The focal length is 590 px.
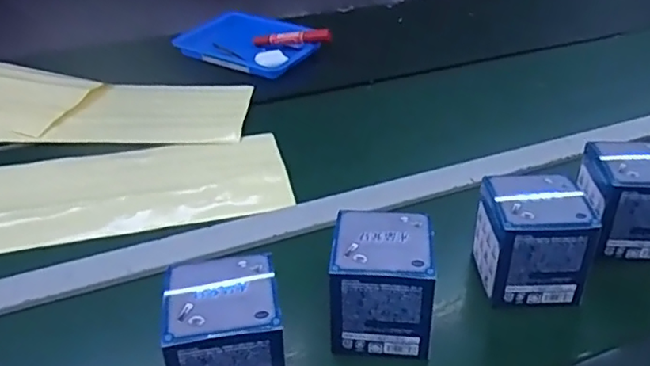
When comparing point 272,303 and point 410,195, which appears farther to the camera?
point 410,195

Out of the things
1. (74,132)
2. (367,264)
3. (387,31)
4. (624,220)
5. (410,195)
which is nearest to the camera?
(367,264)

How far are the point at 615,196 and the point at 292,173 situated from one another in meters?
0.361

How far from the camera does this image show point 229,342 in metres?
0.406

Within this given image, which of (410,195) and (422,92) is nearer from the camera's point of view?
(410,195)

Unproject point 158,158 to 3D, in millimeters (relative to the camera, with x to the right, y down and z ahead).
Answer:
(-213, -32, 757)

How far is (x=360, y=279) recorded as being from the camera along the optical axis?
1.484 ft

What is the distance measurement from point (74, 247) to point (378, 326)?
1.109ft

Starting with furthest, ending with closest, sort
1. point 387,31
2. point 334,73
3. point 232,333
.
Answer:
point 387,31
point 334,73
point 232,333

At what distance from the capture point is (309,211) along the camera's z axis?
0.663 m

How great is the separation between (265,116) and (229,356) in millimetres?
478

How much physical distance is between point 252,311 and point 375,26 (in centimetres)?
79.5

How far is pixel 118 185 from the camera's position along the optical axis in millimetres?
704

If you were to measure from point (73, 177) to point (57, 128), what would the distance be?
118 millimetres

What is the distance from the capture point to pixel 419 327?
47.5cm

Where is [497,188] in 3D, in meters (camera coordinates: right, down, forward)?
(0.161, 0.005, 0.545)

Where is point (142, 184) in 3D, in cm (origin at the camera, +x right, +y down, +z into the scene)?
(-21.7, 0.2, 70.4)

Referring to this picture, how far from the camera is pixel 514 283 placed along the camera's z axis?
523 mm

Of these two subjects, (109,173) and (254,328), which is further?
(109,173)

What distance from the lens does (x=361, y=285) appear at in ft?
1.493

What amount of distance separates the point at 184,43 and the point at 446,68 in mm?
466

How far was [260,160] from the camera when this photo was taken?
75.3cm

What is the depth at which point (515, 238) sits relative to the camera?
49.5 centimetres
